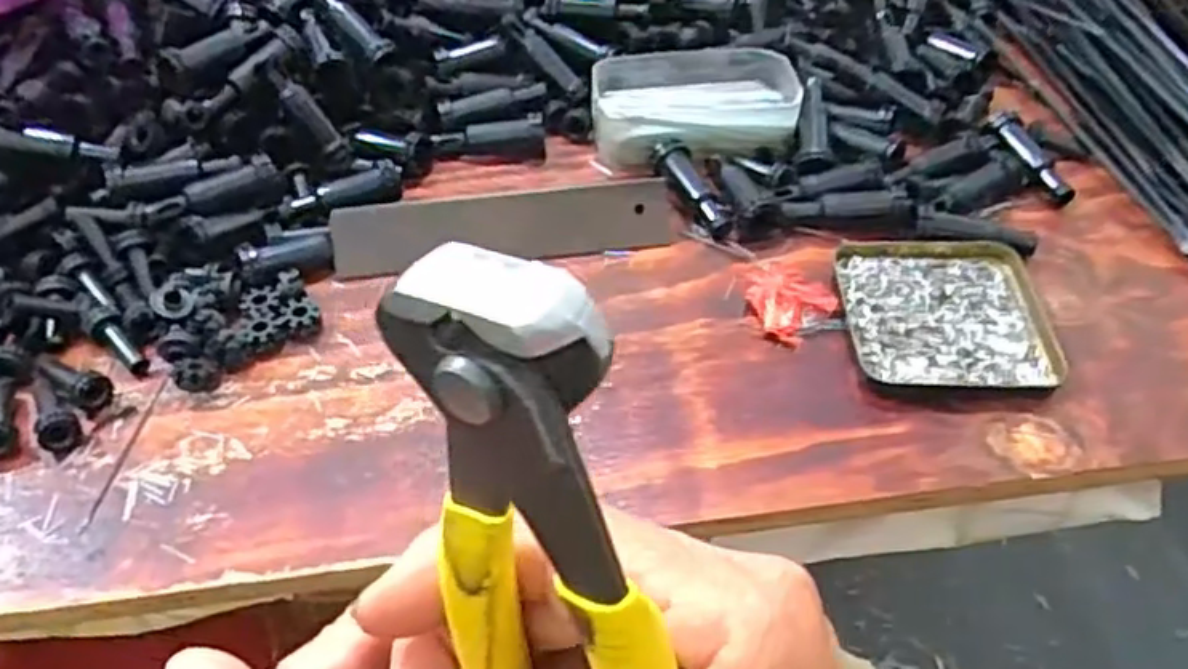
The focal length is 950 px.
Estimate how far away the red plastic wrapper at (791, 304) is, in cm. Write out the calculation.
Edges: (744, 300), (838, 300)
Physical span: about 4.8 cm
Apparent span = 838 - 744 = 94 px
Distance = focal length * physical span / apparent span = 950 * 4.8 / 94 = 48.5 cm
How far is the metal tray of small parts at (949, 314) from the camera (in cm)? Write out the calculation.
Edges: (844, 320), (1051, 321)
Physical span: about 10.3 cm
Apparent span = sqrt((1051 - 844)^2 + (321 - 320)^2) = 207 px
Distance = focal length * physical span / apparent span = 950 * 10.3 / 207 = 47.3 cm
